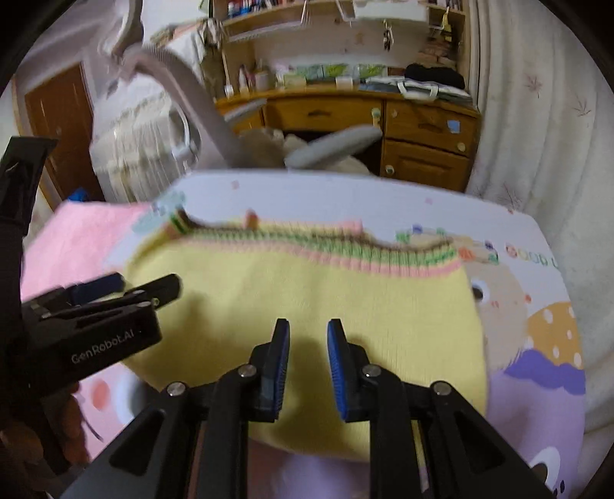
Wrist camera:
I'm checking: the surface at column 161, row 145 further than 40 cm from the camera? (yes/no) yes
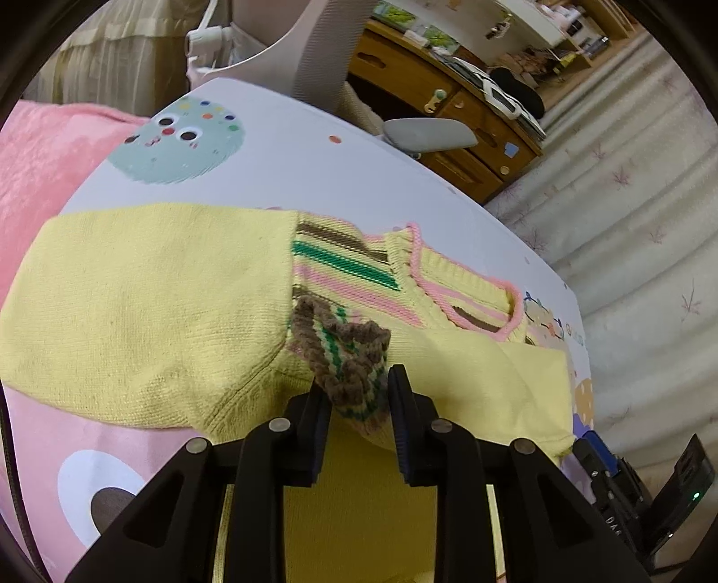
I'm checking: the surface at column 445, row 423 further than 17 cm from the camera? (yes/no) no
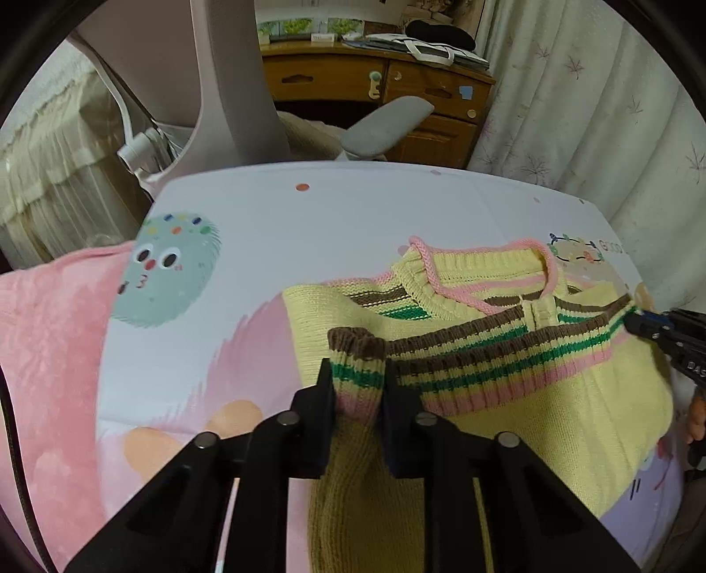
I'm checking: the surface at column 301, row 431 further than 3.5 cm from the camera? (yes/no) yes
